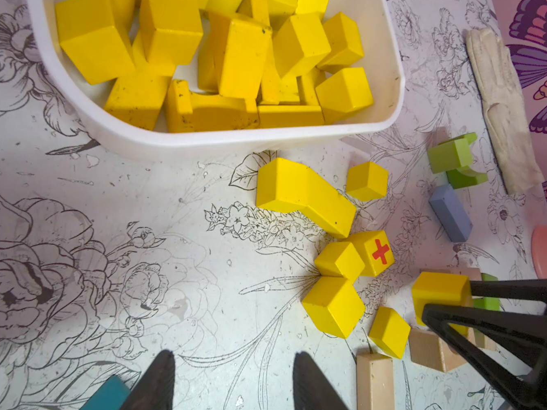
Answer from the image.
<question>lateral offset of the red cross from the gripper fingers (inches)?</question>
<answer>5.0 in to the right</answer>
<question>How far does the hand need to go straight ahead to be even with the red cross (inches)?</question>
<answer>5.3 in</answer>
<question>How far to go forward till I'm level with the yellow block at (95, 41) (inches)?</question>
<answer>4.1 in</answer>
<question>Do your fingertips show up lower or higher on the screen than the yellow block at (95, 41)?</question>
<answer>Lower</answer>
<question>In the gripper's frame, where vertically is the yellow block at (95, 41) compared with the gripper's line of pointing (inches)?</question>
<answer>3.8 in up</answer>
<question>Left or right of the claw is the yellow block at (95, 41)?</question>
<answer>Left</answer>
